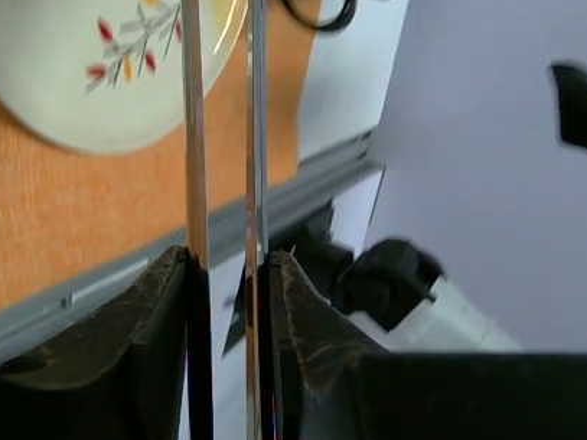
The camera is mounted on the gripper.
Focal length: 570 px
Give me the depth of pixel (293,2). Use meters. approx. 0.422 m
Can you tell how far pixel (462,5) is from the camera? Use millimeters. approx. 740 mm
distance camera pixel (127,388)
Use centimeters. approx. 7.7 cm
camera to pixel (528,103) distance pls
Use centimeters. approx. 74.2 cm
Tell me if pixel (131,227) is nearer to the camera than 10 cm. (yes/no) no
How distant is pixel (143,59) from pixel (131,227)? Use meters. approx. 0.097 m
